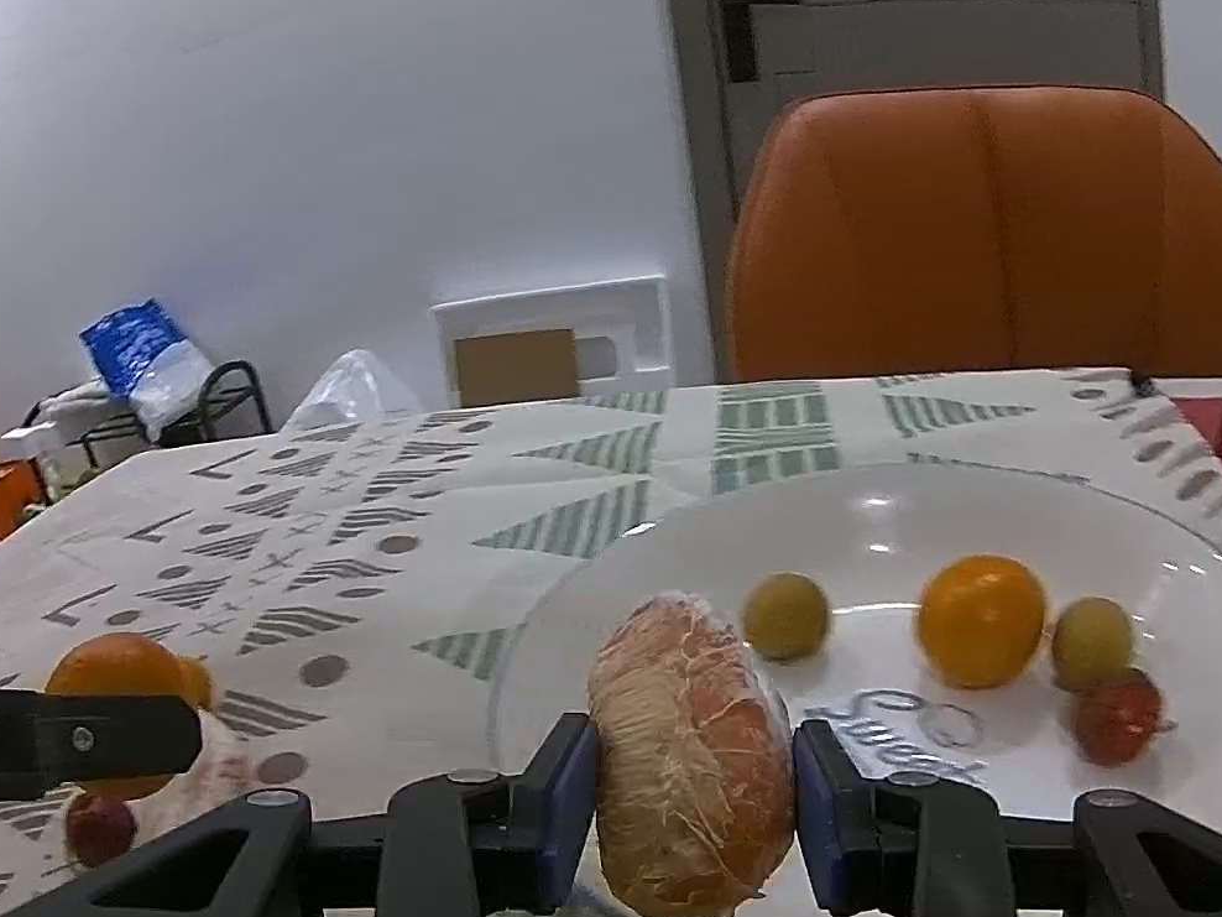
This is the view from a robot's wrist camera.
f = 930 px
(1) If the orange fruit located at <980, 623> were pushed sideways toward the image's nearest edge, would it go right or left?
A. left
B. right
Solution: B
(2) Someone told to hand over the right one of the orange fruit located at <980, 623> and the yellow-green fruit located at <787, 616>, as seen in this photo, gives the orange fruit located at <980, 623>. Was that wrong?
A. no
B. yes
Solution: A
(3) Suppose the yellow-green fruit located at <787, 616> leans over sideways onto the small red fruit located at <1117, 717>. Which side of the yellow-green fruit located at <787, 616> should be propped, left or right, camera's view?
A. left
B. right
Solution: B
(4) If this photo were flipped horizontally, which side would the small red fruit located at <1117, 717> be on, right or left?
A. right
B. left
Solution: B
